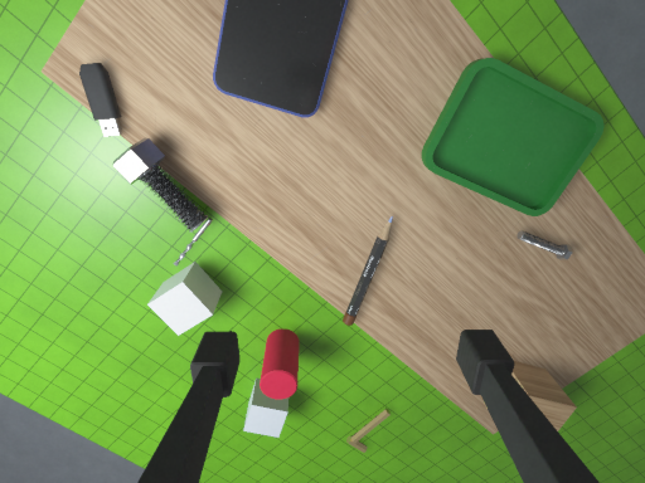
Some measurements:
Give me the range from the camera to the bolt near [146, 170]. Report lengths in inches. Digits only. 10.7
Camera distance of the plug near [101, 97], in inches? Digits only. 10.5
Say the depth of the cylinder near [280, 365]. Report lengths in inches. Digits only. 12.3
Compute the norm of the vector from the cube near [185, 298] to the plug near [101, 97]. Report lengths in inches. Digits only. 6.2
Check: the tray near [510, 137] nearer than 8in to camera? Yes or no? No
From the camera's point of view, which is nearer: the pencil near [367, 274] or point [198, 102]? point [198, 102]
